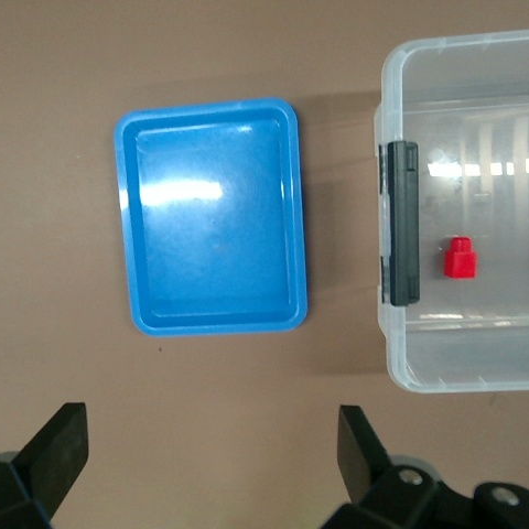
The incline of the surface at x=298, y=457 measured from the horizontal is 0°.
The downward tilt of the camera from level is 83°.
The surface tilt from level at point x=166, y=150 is 0°.
